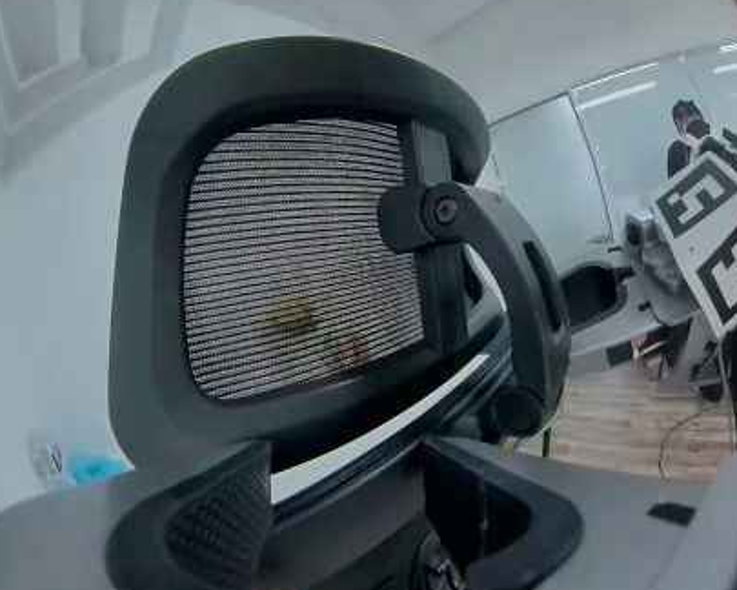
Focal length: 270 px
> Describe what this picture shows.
A wide-angle view from a gripper with two black fingers shows the mesh headrest of a black chair up close, in a bright room with glass panels and a wood-look floor.
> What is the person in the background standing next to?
A board with black and white markings
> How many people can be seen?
There is one person in view.
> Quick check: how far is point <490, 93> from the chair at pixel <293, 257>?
approx 10 ft
